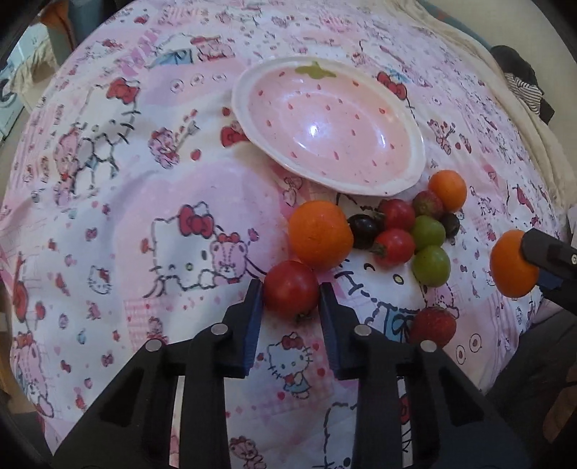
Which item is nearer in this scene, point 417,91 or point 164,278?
point 164,278

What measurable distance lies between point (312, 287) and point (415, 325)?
8.0cm

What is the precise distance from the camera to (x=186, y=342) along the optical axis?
0.229 feet

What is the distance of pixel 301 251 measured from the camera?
0.127 metres

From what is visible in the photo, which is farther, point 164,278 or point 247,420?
point 164,278

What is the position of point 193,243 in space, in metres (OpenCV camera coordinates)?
(-0.058, 0.007, 0.126)

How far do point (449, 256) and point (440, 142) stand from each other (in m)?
0.159

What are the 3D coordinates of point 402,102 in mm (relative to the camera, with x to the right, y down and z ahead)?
(149, -170, 230)

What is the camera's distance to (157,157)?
149mm

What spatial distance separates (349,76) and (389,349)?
0.283 m

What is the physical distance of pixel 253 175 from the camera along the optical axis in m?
0.152

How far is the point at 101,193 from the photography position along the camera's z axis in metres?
0.109

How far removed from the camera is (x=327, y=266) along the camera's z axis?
13.1 cm

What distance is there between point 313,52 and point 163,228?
28.1cm

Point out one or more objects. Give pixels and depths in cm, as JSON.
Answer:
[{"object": "larger orange", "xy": [319, 234], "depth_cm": 12.5}, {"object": "rough-skinned strawberry", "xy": [428, 204], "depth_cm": 16.8}, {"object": "small orange", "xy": [448, 189], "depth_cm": 16.6}, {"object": "strawberry bowl", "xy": [414, 143], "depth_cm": 19.7}]

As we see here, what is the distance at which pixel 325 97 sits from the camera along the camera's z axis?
0.220 meters

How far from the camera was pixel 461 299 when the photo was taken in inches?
5.79

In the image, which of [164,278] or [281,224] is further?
[281,224]
